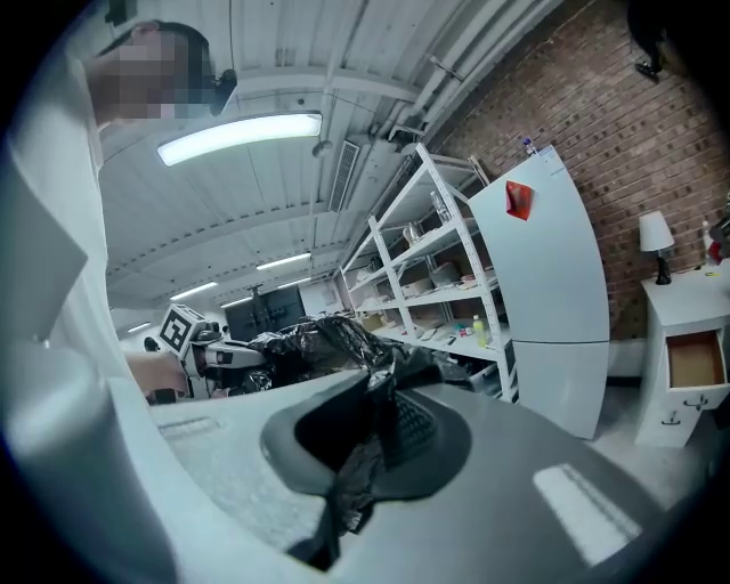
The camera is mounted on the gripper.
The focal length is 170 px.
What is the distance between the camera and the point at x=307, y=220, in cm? 301.8
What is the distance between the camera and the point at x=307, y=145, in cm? 149.4
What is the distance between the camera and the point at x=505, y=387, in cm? 81.9
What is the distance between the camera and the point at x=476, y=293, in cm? 91.0
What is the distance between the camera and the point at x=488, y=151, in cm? 102.3
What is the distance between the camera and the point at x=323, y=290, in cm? 541.3
